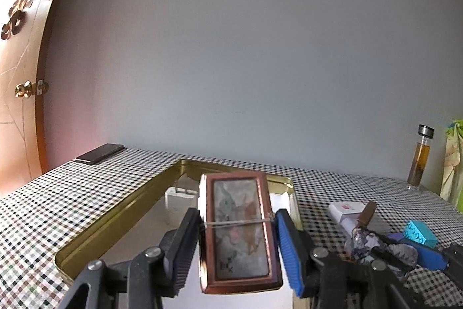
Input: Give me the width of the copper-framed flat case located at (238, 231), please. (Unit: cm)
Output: ~4 cm
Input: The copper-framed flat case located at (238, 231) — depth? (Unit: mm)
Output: ~104 mm
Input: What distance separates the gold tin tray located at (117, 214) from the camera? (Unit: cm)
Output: ~19 cm
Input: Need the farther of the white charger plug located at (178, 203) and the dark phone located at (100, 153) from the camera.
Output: the dark phone
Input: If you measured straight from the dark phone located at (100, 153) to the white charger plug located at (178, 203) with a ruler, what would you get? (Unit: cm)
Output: ~37 cm
